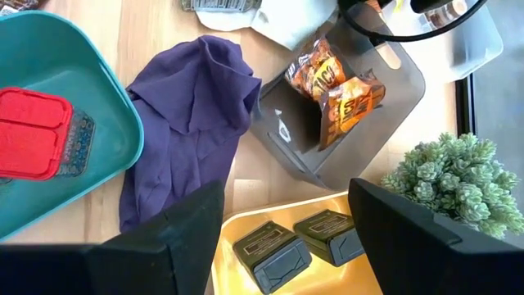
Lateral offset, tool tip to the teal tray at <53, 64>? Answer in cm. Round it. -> Estimate: 22 centimeters left.
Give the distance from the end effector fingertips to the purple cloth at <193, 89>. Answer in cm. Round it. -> Approximately 19 centimeters.
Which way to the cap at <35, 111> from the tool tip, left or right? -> Left, I think.
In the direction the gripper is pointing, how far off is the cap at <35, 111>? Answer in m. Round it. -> Around 0.10 meters forward.
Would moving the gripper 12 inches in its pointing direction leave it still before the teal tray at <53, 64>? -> no
